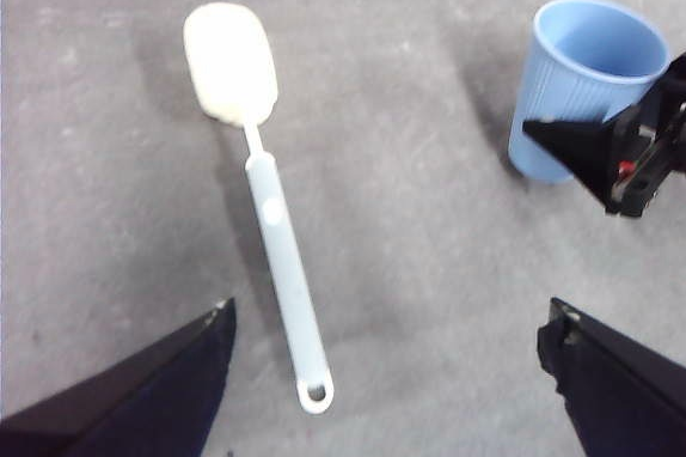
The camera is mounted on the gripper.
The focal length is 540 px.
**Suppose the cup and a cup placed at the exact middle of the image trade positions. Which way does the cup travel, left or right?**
right

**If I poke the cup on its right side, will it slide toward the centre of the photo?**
yes

